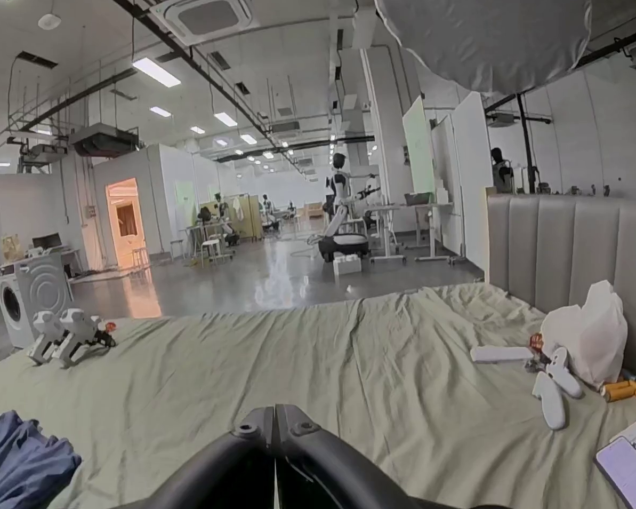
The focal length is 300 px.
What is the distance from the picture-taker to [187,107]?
22.470 feet

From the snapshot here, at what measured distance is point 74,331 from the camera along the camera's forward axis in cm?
78.0

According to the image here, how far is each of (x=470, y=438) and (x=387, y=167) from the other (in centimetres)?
577.1

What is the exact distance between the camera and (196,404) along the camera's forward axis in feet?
1.818

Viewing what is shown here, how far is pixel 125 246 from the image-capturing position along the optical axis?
663.7cm

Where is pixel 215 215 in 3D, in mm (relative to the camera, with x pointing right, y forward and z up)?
(-2379, 6801, 933)

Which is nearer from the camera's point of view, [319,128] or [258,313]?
[258,313]

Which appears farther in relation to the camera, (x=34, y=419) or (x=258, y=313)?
(x=258, y=313)

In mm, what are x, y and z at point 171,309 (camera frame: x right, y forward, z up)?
(-1649, 3110, -607)

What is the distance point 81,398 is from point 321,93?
8206 mm

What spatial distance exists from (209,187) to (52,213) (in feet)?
14.051

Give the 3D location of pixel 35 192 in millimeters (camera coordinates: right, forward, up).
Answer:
(-6771, 5117, 1695)

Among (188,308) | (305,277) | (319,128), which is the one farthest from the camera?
(319,128)

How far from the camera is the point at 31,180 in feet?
16.375

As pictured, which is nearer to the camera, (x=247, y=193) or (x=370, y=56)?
(x=370, y=56)

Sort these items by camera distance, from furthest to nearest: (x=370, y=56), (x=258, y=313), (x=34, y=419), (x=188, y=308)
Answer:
1. (x=370, y=56)
2. (x=188, y=308)
3. (x=258, y=313)
4. (x=34, y=419)

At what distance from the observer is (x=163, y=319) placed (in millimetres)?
1137

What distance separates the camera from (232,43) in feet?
19.071

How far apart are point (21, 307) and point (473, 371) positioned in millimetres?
3106

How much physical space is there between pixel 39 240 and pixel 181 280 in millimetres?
4393

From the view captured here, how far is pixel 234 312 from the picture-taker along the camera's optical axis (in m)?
1.139

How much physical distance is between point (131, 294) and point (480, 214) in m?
4.672

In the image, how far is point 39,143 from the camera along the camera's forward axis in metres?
4.912
